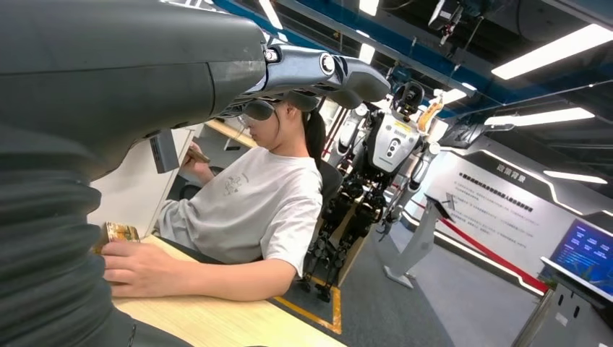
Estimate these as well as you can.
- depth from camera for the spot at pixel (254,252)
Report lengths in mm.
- 777 mm
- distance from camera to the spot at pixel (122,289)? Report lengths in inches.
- 16.5 in
